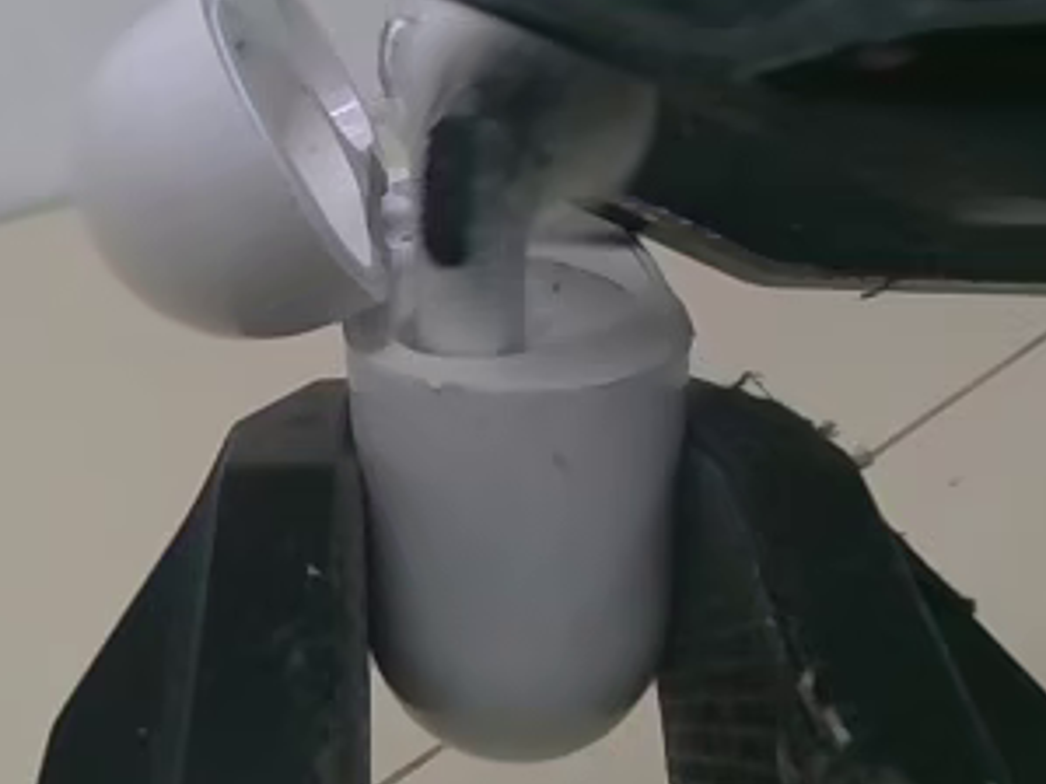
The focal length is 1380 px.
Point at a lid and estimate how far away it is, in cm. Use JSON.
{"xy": [225, 159], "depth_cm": 7.1}
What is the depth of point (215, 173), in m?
0.071
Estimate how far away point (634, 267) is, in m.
0.084
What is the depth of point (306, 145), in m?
0.075
